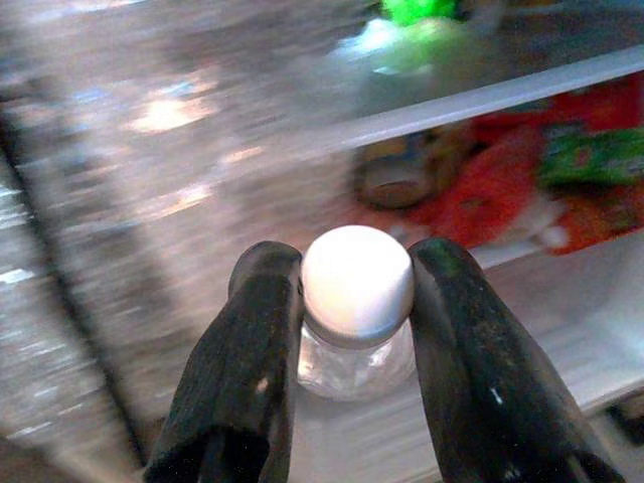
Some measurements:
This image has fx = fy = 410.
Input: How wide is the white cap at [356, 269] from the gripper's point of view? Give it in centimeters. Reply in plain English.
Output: To grasp the white cap at [356, 269], the gripper must open about 2.4 centimeters.
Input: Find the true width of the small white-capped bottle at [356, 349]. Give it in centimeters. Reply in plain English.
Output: The small white-capped bottle at [356, 349] is roughly 2.2 centimeters across.
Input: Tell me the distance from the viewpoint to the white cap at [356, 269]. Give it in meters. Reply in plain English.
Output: In camera coordinates, the white cap at [356, 269] has a depth of 0.089 meters.
